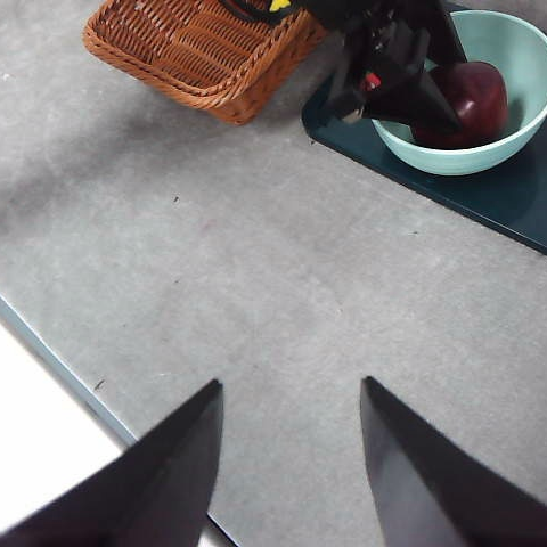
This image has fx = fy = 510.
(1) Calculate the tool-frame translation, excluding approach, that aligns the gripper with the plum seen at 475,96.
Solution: 11.4 cm right, 5.8 cm up
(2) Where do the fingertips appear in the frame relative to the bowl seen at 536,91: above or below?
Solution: Below
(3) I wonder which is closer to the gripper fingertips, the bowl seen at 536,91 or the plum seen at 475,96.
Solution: The plum
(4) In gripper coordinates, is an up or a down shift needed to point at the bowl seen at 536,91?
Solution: Up
